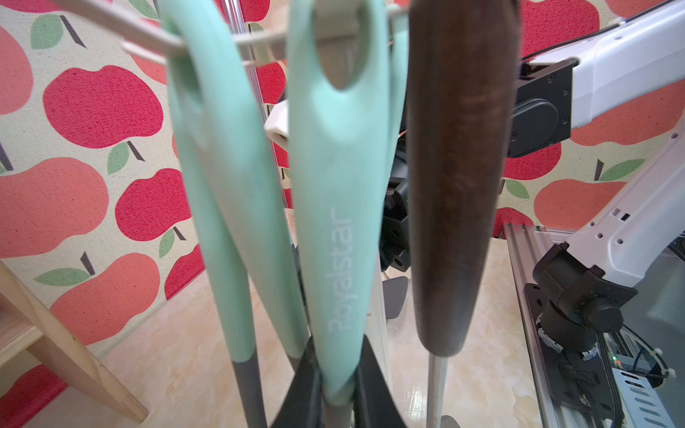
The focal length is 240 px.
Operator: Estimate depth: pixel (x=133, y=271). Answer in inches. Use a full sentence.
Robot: The distance from the camera to pixel (x=133, y=271) is 20.1 inches.
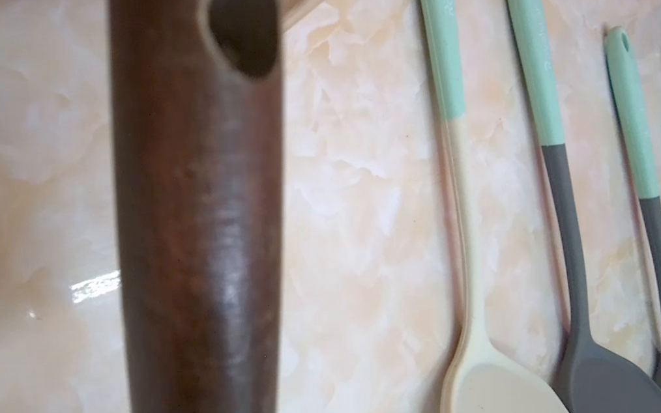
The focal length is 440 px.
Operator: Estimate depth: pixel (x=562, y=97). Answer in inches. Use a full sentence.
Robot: The distance from the camera to pixel (x=562, y=97) is 13.4 inches.
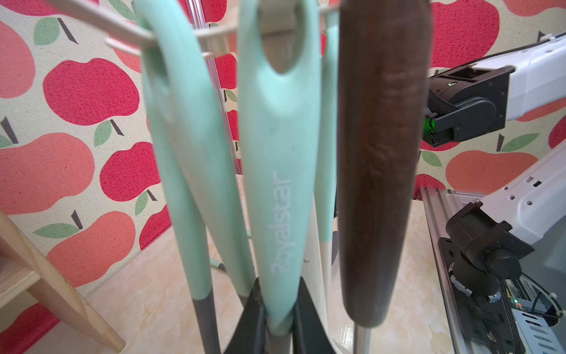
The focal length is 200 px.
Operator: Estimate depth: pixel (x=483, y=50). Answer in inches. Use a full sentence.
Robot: The distance from the camera to pixel (x=483, y=50) is 17.3 inches.
